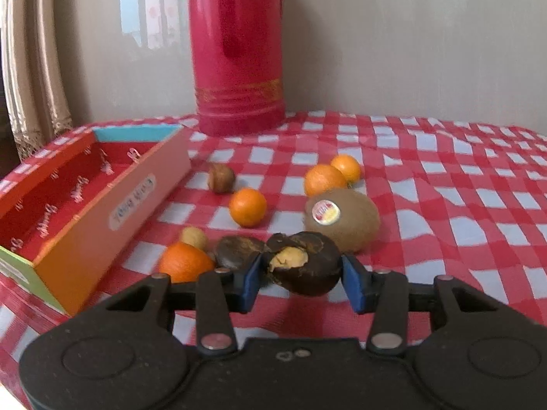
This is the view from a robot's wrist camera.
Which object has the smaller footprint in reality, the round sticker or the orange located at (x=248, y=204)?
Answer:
The round sticker
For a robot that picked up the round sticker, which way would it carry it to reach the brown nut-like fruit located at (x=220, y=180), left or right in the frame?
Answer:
Left
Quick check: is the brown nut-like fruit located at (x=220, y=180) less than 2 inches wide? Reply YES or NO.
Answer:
YES
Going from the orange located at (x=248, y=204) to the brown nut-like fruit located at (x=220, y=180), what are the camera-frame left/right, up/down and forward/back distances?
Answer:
Left: 1.4 inches, up: 0.8 inches and forward: 1.7 inches
